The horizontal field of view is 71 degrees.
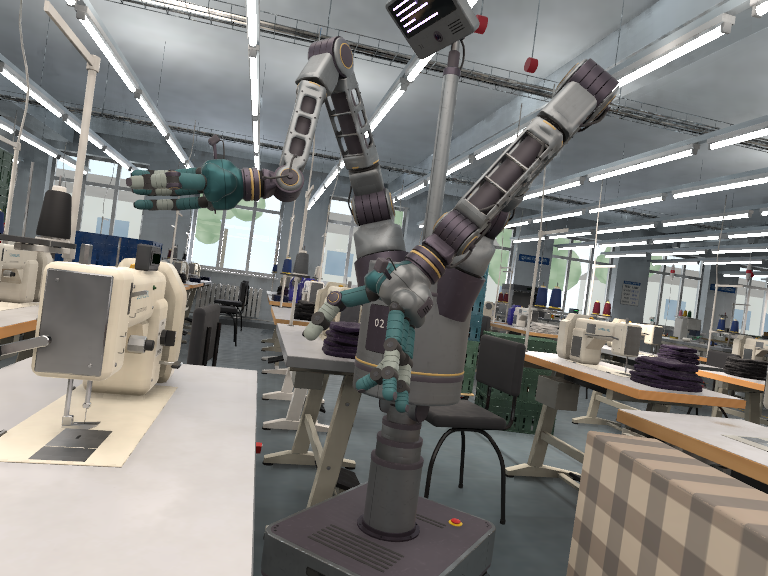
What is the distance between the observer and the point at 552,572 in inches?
84.09

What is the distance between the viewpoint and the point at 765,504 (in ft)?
1.798

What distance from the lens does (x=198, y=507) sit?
625mm

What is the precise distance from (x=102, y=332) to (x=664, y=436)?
4.694 ft

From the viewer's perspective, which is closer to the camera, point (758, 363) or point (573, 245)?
point (758, 363)

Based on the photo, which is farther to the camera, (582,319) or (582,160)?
(582,160)

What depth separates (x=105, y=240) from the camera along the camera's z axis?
362.9cm

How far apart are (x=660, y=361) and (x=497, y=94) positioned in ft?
11.288

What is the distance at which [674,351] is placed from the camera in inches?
162.84

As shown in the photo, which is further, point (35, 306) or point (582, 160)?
point (582, 160)

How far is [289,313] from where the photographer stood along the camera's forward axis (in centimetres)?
393.3

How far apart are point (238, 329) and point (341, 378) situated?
3909mm

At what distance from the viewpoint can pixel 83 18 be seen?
2.844 metres

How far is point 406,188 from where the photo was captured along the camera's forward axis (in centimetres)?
685.0

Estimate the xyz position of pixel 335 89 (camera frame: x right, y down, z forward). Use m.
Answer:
(-0.143, -0.585, 1.573)

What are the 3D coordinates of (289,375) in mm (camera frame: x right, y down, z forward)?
(-779, 722, 4404)

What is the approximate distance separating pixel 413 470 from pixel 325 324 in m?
0.758

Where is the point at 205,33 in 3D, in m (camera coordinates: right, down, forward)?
(-1.531, -2.182, 4.579)

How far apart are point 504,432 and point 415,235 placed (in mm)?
6392

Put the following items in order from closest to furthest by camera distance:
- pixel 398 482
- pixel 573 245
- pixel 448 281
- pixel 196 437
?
pixel 196 437 < pixel 448 281 < pixel 398 482 < pixel 573 245

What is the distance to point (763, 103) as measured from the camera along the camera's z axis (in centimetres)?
451.4

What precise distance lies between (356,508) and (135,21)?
14.812ft

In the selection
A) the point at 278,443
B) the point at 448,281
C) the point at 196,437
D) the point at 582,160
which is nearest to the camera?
the point at 196,437
